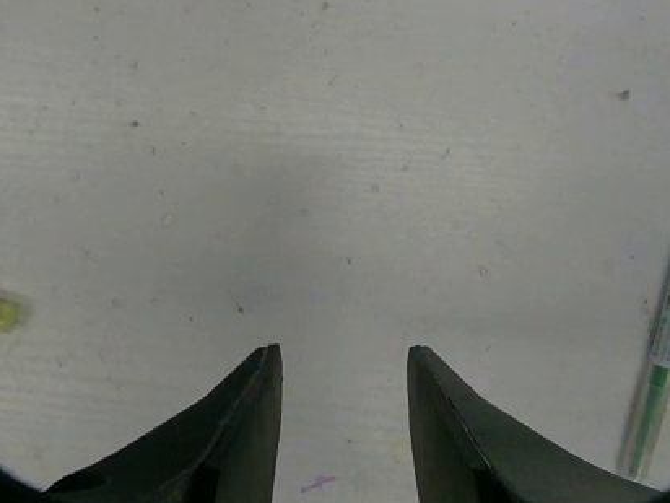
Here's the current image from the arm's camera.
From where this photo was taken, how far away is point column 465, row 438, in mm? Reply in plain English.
From the viewpoint of this photo, point column 465, row 438 is 90 millimetres away.
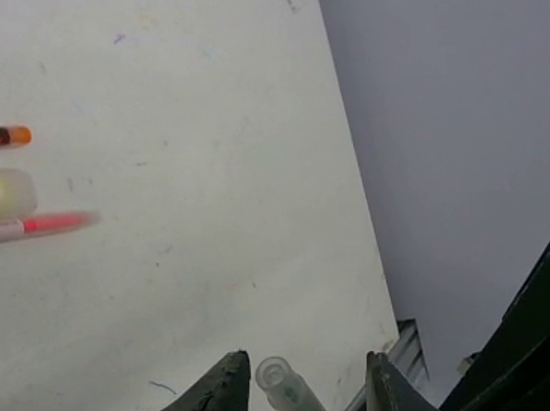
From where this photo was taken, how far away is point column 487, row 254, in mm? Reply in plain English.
From the viewpoint of this photo, point column 487, row 254 is 736 millimetres away.
